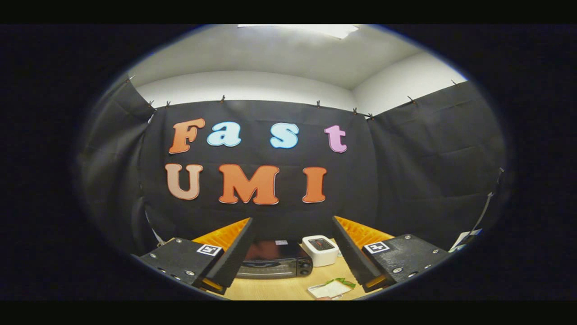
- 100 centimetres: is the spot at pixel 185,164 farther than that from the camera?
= No.
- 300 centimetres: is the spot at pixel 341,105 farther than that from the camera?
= No.
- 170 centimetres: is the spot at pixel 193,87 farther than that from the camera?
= No.
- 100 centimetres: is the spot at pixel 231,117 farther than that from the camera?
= No.
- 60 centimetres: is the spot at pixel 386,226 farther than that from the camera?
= Yes.
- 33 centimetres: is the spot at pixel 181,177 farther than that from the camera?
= Yes.
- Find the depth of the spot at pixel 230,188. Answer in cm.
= 77.0
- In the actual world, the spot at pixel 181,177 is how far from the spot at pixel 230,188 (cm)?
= 34.5
